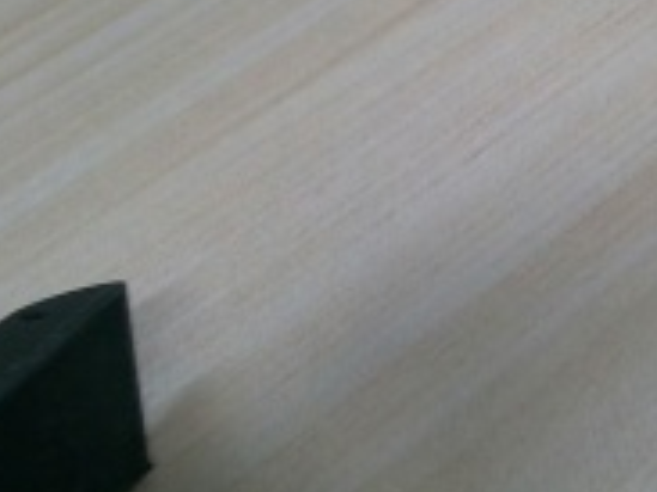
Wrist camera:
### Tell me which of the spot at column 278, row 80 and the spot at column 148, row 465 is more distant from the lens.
the spot at column 278, row 80

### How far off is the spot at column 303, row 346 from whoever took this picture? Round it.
4in

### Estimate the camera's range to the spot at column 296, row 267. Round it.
4in

